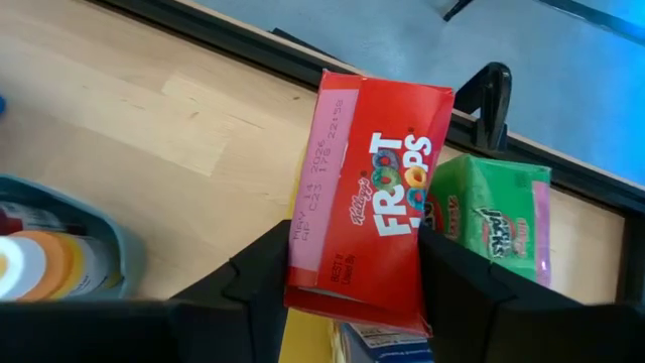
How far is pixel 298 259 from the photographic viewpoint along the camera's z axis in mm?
86

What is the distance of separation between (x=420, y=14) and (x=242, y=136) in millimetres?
1369

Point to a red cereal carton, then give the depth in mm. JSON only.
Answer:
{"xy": [373, 202], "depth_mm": 87}

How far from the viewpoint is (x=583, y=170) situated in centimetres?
27.6

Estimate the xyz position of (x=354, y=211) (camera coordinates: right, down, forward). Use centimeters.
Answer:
(0.9, 0.8, 8.7)

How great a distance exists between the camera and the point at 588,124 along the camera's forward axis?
134.7 centimetres

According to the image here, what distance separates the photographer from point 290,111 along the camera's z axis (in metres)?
0.272

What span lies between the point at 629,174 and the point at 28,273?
5.898ft

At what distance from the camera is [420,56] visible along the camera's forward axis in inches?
51.94

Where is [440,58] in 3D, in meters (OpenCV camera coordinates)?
(0.487, -0.492, 1.330)

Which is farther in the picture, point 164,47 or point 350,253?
point 164,47

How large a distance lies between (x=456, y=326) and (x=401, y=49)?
1.391 metres

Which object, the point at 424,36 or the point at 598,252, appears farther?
the point at 424,36

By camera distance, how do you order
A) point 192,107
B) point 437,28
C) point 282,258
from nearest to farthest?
1. point 282,258
2. point 192,107
3. point 437,28

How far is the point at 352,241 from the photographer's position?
0.085 metres

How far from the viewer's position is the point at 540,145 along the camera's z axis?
0.282m

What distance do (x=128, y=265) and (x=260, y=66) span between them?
181 mm

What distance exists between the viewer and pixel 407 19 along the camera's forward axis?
4.433ft
